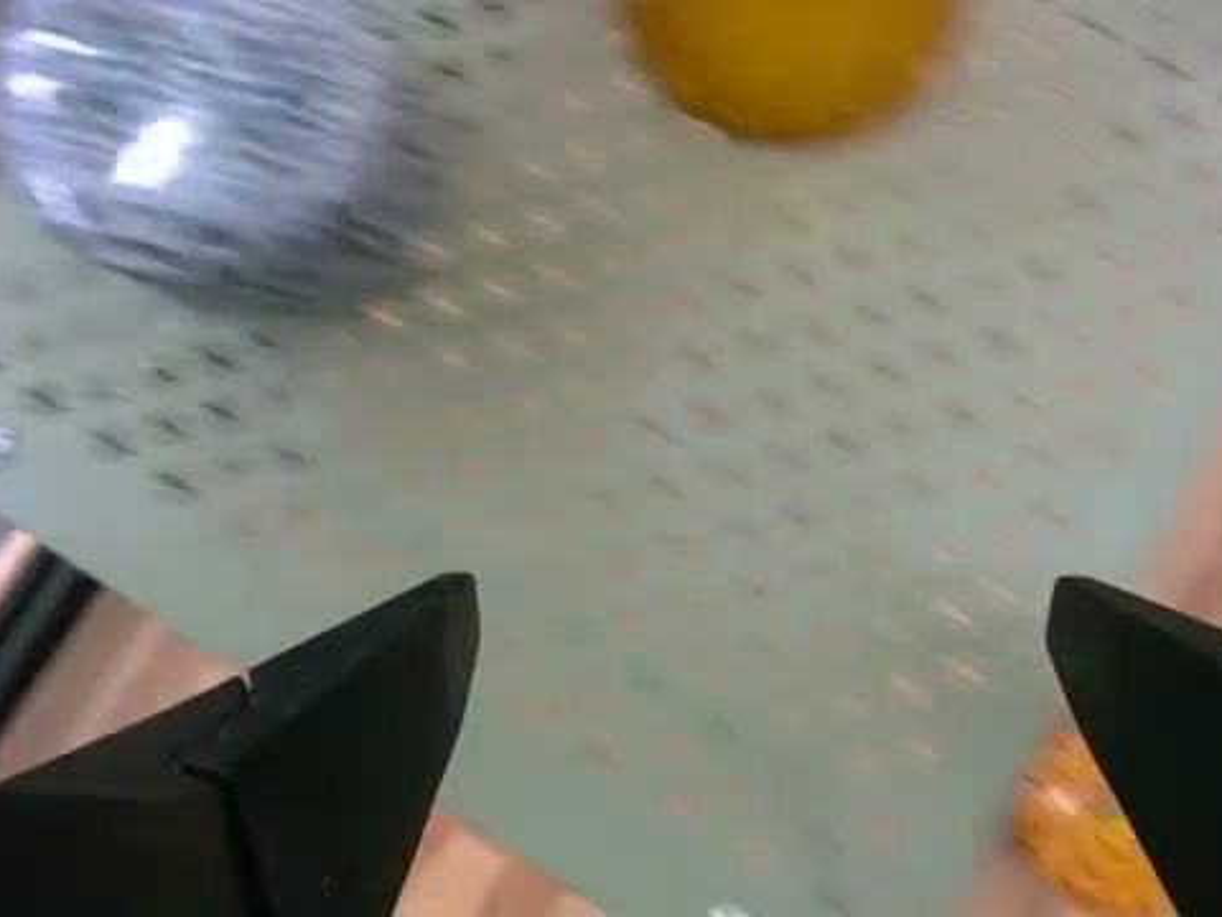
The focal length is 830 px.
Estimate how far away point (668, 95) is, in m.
0.163
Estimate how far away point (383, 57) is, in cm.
13.0
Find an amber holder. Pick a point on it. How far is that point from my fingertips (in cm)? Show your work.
Where the fingertips would meet: at (771, 610), depth ≈ 11.0 cm
Amber holder: at (785, 57), depth ≈ 14.8 cm
Forward = object depth - fingertip depth = 14.8 - 11.0 = 3.8 cm
Right of the fingertips ≈ 0.6 cm
Down from the fingertips ≈ -9.3 cm
Straight-line distance = √(forward² + right² + down²) = √(3.8² + 0.6² + (-9.3)²) = 10.1 cm
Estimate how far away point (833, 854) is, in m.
0.148
